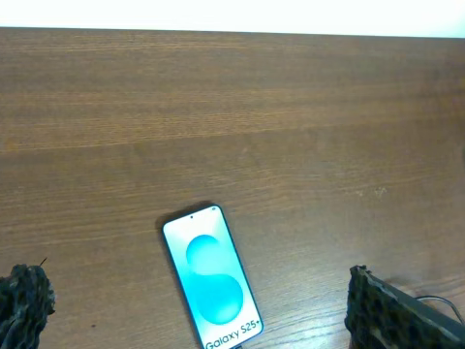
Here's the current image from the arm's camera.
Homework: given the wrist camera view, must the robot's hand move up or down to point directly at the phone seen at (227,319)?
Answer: Down
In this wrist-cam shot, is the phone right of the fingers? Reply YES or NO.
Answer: YES
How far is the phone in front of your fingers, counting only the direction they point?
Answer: Approximately 17 centimeters
